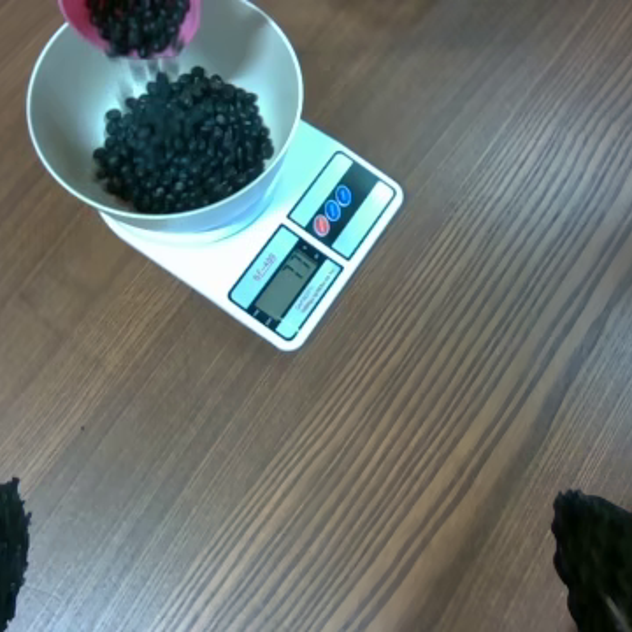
Left/right offset of the bowl @ [85, 81] with respect to the end effector in centimetres? Use a full sentence.
The left-right offset of the bowl @ [85, 81] with respect to the end effector is 14.7 centimeters to the left.
Left/right offset of the white scale @ [272, 271] with respect to the end effector in centimetres? Use a full sentence.
The left-right offset of the white scale @ [272, 271] with respect to the end effector is 2.2 centimeters to the left.
Does the robot need to move its hand up or down, as its camera sees things, to point at the bowl @ [85, 81]? Use a full sentence.
As shown by the wrist cam, the gripper reaches the bowl @ [85, 81] in aim by moving up.
How far away does the white scale @ [272, 271] sit from the point where this was shot in centimetres? Use a full sentence.
The white scale @ [272, 271] appears at a camera distance of 40.2 centimeters.
Along the gripper's forward direction, how far do the fingertips have left to the bowl @ [85, 81] in centimetres? Use a full sentence.
In the gripper's forward direction, the gap from the tips to the bowl @ [85, 81] measures 33.9 centimeters.
